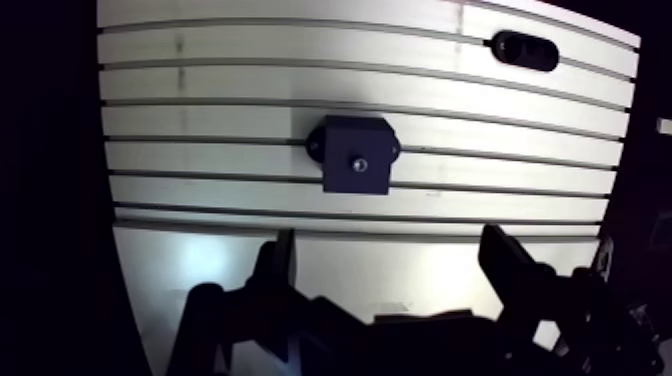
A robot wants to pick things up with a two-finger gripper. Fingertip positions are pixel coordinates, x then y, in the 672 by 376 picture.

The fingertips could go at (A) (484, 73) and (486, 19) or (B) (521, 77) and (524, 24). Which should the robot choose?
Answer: B

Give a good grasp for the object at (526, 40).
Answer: [[526, 75], [529, 28]]

